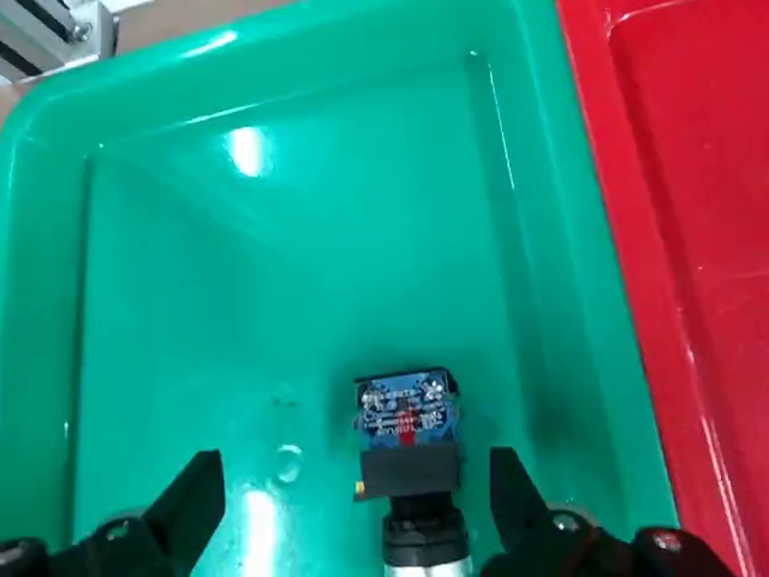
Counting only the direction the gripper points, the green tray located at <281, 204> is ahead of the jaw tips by 2.8 in.
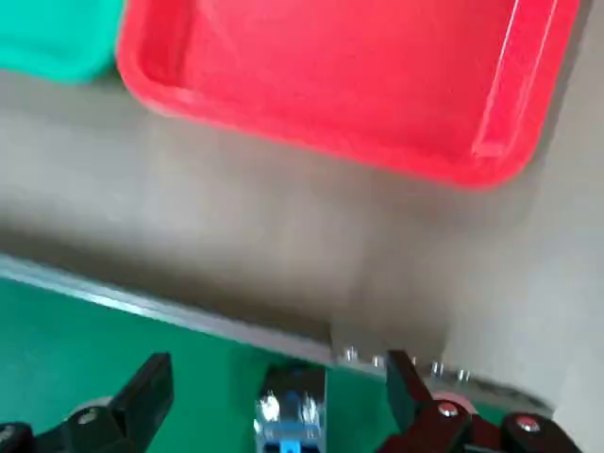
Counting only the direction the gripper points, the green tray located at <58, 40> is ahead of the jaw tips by 5.0 in.
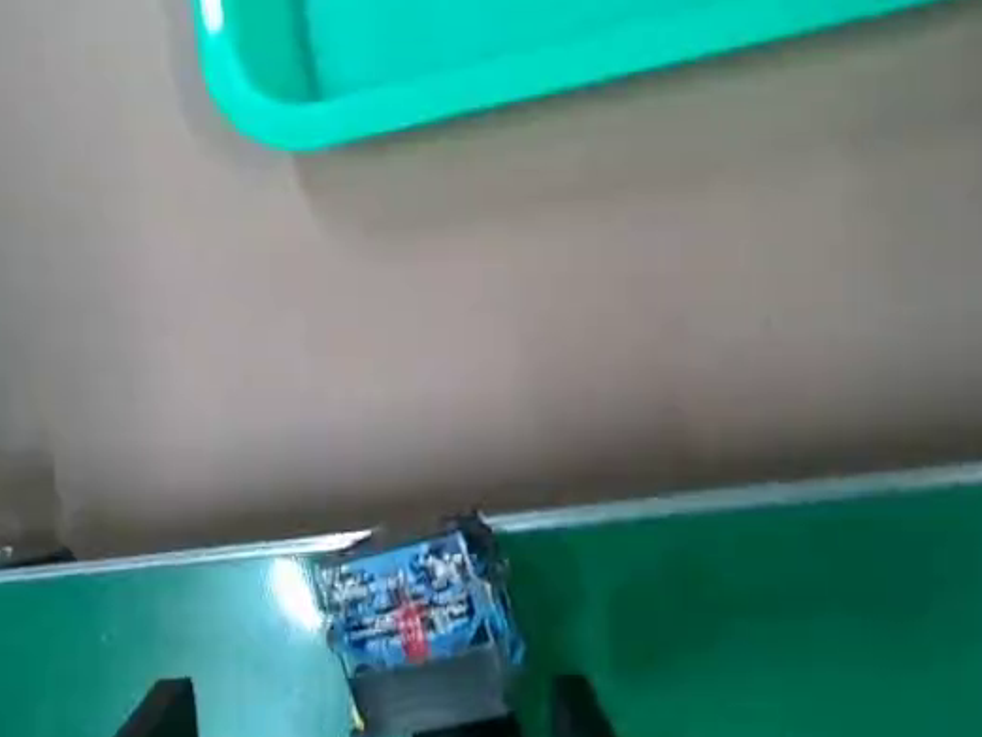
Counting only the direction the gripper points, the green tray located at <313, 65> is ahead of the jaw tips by 4.7 in.
